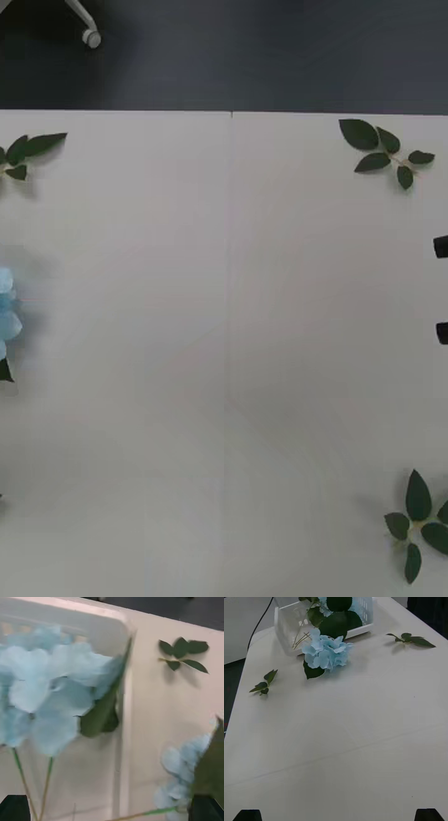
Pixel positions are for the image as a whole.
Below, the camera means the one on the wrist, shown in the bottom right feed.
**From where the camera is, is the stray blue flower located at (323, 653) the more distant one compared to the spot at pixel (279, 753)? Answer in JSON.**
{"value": true}

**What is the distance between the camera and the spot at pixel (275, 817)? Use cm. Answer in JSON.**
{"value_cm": 33.1}

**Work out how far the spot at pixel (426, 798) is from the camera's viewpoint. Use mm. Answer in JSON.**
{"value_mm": 298}

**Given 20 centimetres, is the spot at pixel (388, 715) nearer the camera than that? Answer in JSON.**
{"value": false}

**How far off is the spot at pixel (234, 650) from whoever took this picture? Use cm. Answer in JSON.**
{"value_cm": 236.1}

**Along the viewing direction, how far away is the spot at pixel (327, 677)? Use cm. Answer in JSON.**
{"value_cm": 59.6}

